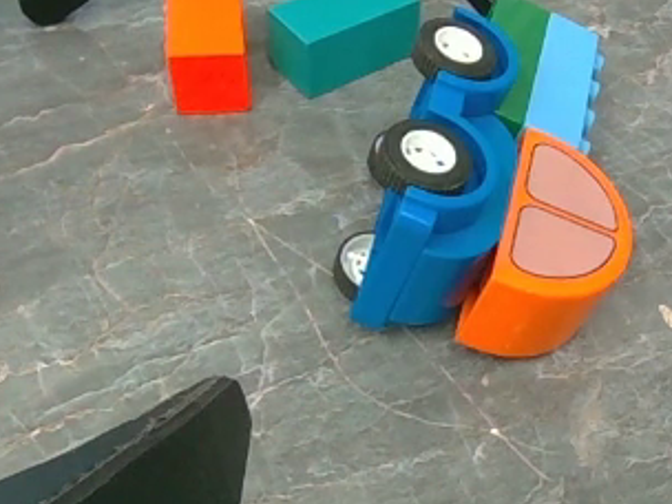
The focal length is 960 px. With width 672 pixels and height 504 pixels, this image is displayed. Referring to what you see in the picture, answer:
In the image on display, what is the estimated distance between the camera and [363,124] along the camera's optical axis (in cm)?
34.4

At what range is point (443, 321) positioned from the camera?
285mm

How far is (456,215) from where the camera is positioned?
24.5 cm

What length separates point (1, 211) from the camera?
319 millimetres

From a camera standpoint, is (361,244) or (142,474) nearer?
(142,474)

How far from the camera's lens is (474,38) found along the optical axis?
286mm

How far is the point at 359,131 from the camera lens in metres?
0.341

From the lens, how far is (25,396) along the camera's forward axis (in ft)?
0.895

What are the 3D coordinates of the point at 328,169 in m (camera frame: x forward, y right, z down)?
(0.329, -0.001, -0.028)

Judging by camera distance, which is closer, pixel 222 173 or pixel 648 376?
pixel 648 376

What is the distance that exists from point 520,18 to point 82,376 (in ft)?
0.577

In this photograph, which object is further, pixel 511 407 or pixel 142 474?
pixel 511 407

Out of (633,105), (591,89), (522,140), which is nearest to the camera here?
(522,140)

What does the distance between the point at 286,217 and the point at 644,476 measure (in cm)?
13.9

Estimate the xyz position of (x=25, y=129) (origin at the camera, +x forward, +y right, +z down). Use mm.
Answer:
(344, -100, -40)

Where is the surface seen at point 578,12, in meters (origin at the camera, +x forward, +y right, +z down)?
(0.390, 0.101, -0.100)

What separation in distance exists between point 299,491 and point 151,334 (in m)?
0.066

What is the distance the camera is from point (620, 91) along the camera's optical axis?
1.167 ft

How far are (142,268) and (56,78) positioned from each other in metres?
0.096

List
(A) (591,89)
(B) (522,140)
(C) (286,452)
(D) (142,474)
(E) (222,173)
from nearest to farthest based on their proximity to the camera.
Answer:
(D) (142,474), (C) (286,452), (B) (522,140), (A) (591,89), (E) (222,173)

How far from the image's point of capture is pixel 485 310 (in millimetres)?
254

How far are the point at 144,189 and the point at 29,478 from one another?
22.2 centimetres

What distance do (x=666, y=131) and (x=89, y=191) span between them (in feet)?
0.656
